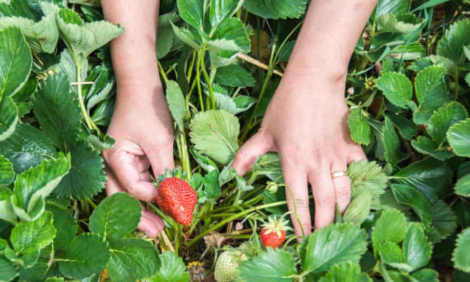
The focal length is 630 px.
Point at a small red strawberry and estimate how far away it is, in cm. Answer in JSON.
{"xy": [177, 199], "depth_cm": 49.9}
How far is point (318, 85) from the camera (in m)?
0.55
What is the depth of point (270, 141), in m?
0.56
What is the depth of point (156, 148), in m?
0.56
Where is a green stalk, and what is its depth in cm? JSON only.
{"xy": [232, 218], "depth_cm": 55.7}
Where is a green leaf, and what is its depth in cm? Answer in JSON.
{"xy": [58, 111], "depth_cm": 51.4}
